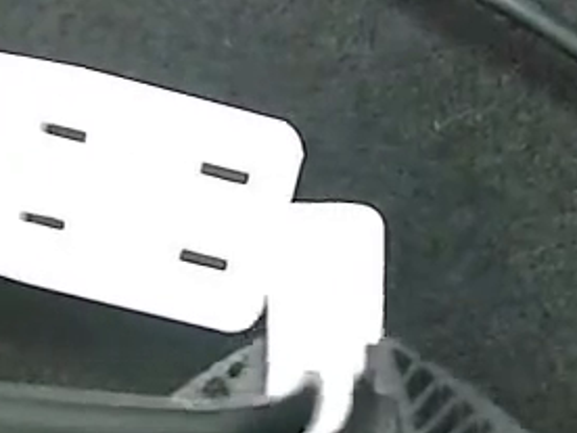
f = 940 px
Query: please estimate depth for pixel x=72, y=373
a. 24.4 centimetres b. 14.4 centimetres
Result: b
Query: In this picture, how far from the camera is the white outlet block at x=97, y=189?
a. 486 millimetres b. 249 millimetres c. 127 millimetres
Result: c
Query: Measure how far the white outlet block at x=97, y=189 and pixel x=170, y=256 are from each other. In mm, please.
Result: 13 millimetres.
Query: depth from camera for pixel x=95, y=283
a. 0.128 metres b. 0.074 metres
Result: a
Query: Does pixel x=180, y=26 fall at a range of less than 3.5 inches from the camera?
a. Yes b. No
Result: b
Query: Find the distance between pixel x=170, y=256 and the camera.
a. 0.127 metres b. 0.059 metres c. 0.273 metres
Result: a
